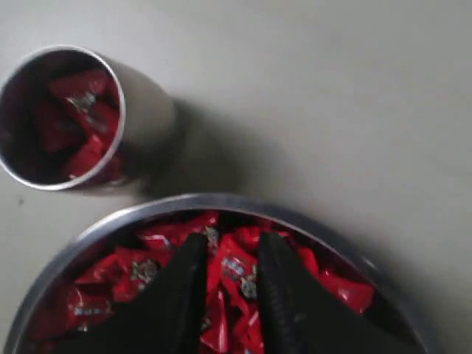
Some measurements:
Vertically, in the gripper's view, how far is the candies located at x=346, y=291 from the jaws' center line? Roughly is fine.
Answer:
That's 2 inches down, gripper frame.
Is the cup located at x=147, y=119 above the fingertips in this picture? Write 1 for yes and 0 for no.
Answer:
1.
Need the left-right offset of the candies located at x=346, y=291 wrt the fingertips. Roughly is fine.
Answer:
It's 2 inches to the right.
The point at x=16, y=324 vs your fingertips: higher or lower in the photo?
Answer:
In the photo, the point at x=16, y=324 appears lower than the fingertips.
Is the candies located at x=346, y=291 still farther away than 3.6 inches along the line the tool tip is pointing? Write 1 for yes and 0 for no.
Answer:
0
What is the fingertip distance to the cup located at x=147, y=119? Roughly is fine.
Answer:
Approximately 3 inches.
